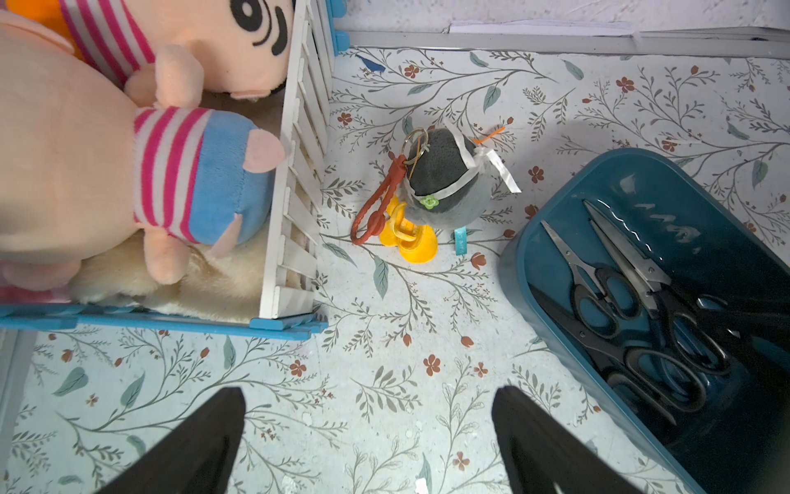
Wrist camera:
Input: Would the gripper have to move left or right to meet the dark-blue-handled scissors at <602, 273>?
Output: Going by the photo, right.
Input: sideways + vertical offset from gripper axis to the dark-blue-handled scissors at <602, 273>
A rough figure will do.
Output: You'd move 21 centimetres right and 5 centimetres down.
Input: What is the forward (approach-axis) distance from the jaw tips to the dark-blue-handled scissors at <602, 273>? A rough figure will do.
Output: About 16 centimetres, forward only.
